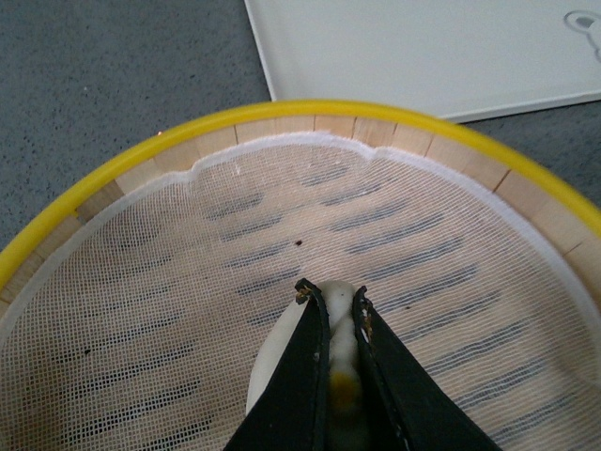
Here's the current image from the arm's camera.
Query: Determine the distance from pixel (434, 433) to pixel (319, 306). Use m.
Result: Estimated: 0.039 meters.
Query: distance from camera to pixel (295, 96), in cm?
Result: Around 25.5 centimeters.
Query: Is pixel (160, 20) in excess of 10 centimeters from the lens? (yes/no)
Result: Yes.
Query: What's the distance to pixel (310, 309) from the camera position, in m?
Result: That's 0.089 meters.
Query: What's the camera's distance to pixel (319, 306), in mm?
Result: Roughly 90 millimeters from the viewpoint.
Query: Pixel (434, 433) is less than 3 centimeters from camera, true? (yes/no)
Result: No.
